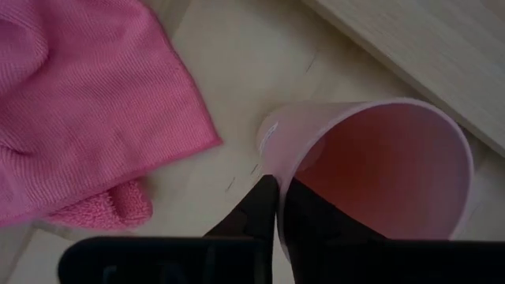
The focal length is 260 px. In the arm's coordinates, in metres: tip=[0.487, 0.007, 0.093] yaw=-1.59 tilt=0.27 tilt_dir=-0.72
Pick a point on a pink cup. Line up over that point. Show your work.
Pink cup: at (377, 154)
Where the gripper would land: (246, 151)
Offset right in the image ≈ 0.066 m
Offset up in the image ≈ 0.008 m
Image right, in the arm's axes = (cos(yaw), sin(yaw)) = (cos(-1.59), sin(-1.59)) = (-0.019, -1.000)
Image up, in the arm's axes = (-sin(yaw), cos(yaw)) = (1.000, -0.019)
Move = offset right × image right + offset up × image up = 0.066 × (-0.019, -1.000) + 0.008 × (1.000, -0.019) = (0.007, -0.066) m
Target = tip + move = (0.487, 0.007) + (0.007, -0.066) = (0.494, -0.059) m
Distance to move = √(0.007² + (-0.066)²) = 0.066 m
Lined up already (within 0.02 m)? 0.066 ≥ 0.02, so no
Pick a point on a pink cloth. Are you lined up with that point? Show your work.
Pink cloth: at (104, 115)
Where the gripper would land: (246, 151)
Offset right in the image ≈ -0.099 m
Offset up in the image ≈ 0.030 m
Image right, in the arm's axes = (cos(yaw), sin(yaw)) = (cos(-1.59), sin(-1.59)) = (-0.019, -1.000)
Image up, in the arm's axes = (-sin(yaw), cos(yaw)) = (1.000, -0.019)
Move = offset right × image right + offset up × image up = -0.099 × (-0.019, -1.000) + 0.030 × (1.000, -0.019) = (0.032, 0.098) m
Target = tip + move = (0.487, 0.007) + (0.032, 0.098) = (0.519, 0.105) m
Distance to move = √(0.032² + 0.098²) = 0.103 m
Lined up (within 0.02 m)? 0.103 ≥ 0.02, so no
